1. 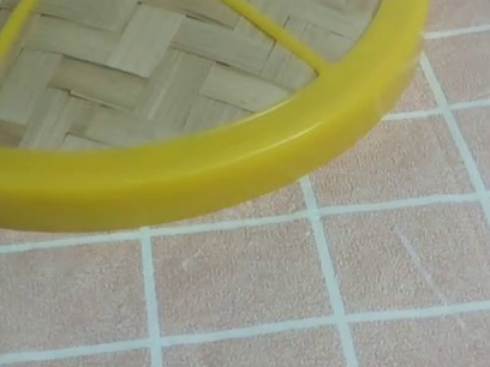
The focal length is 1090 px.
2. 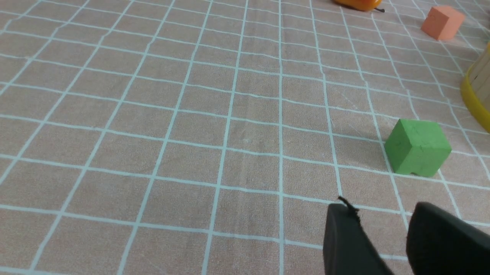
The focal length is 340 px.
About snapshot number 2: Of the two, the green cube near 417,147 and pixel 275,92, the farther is pixel 275,92.
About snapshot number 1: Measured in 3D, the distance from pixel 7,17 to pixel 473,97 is 15 cm.
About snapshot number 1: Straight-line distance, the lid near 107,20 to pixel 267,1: 5 cm.
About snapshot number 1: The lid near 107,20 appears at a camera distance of 33 cm.
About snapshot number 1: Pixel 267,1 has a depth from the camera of 35 cm.
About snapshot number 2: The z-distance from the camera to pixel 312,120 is 36 cm.
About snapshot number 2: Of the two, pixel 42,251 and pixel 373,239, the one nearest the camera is pixel 42,251.
